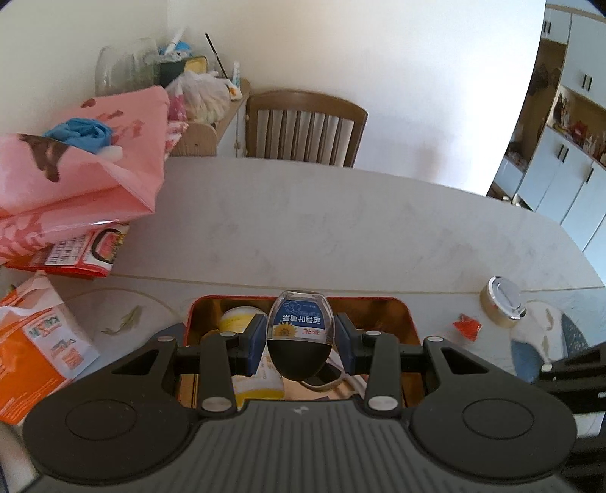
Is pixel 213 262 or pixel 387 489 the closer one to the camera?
pixel 387 489

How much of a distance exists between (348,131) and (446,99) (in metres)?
0.496

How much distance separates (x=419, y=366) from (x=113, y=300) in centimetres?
30.8

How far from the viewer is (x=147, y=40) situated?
19.28 inches

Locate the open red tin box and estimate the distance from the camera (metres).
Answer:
(405,309), 0.231 metres

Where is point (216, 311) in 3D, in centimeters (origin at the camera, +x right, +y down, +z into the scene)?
(-7.0, 4.9, 22.6)

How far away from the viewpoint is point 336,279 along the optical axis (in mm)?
334

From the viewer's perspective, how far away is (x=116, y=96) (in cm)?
36.3

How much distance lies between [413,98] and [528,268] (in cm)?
90.6

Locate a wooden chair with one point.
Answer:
[307,104]

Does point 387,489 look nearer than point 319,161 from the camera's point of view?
Yes

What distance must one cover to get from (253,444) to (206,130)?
0.558 m

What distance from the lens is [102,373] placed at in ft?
0.202

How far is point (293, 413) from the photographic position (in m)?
0.056

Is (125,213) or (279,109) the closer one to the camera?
(125,213)

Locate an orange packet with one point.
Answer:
(33, 341)

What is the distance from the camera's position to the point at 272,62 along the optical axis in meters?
0.896

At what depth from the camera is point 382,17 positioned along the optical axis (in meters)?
0.761

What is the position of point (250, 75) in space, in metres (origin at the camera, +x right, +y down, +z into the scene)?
(-0.191, -0.683, 0.930)

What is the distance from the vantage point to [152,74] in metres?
0.557
